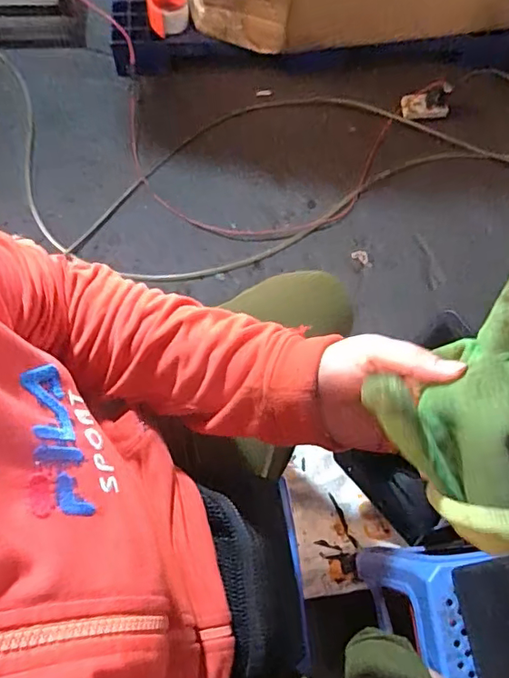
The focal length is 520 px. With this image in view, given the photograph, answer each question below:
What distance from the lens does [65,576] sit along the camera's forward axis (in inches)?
8.18

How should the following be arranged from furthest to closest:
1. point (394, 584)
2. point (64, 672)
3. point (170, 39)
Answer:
1. point (170, 39)
2. point (394, 584)
3. point (64, 672)

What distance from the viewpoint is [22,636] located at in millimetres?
187

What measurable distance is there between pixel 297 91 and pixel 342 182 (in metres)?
0.240

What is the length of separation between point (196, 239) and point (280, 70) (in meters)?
0.485

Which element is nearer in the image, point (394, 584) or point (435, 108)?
point (394, 584)

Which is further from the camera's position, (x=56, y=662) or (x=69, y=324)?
(x=69, y=324)

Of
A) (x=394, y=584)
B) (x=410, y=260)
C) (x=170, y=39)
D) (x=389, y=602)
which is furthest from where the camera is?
(x=170, y=39)

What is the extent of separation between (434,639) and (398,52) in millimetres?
1334

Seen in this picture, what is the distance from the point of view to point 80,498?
237 mm

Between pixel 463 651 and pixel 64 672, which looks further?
pixel 463 651

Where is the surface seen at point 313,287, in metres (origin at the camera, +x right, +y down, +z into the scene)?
(0.066, -0.053, 0.598)

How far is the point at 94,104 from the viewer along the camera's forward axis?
4.834 ft

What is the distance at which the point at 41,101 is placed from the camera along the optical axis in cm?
148.2

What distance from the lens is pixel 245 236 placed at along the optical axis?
4.075ft

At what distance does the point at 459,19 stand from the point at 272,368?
139.7 centimetres

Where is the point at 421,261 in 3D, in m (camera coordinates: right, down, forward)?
(0.378, -0.165, 1.223)

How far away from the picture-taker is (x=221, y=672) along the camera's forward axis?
31.5 centimetres

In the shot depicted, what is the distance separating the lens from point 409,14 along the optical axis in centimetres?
134.9

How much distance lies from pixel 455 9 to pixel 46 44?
99.1 cm

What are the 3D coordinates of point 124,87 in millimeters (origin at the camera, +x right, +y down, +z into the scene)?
(-332, -627, 1452)

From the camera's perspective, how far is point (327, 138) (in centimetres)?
140.1

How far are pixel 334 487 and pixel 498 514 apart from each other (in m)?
0.762
